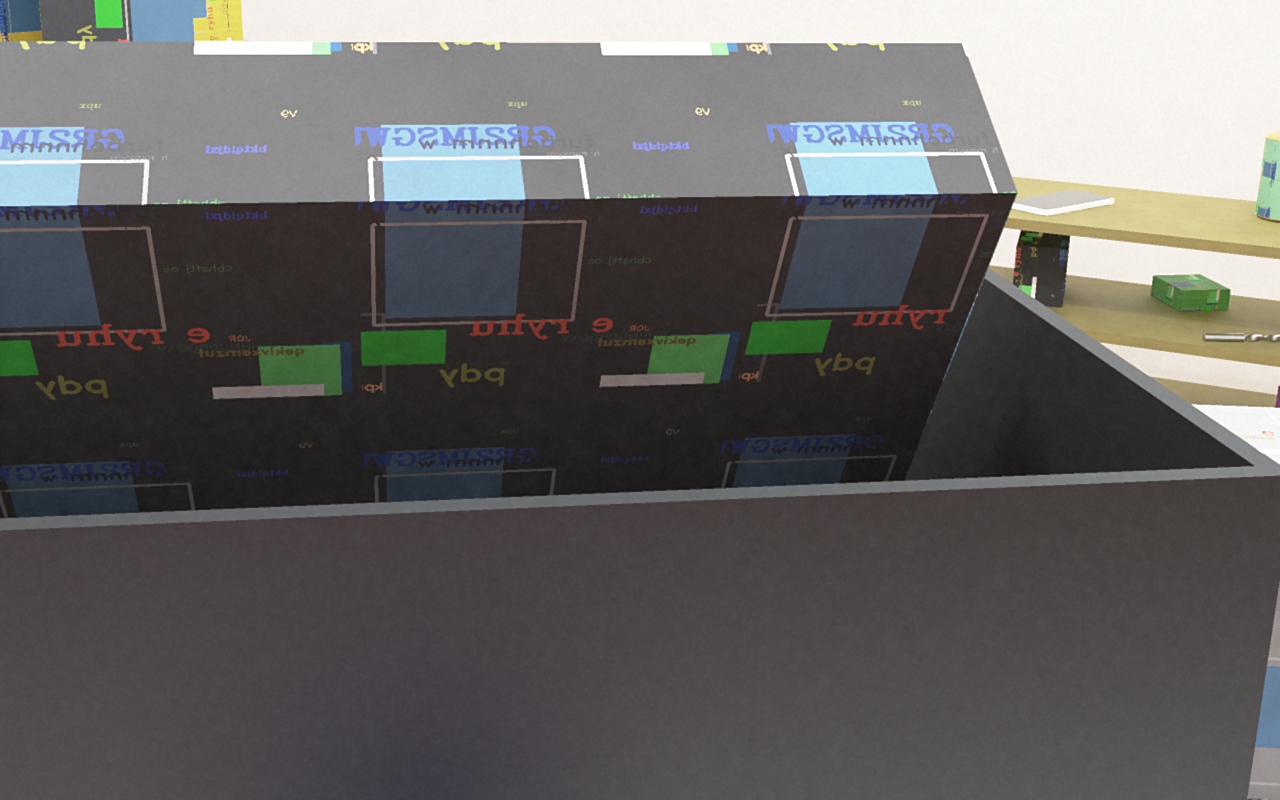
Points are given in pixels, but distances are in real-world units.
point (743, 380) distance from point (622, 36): 118 in
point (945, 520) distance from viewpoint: 14 in
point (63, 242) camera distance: 16 in
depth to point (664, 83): 18 in
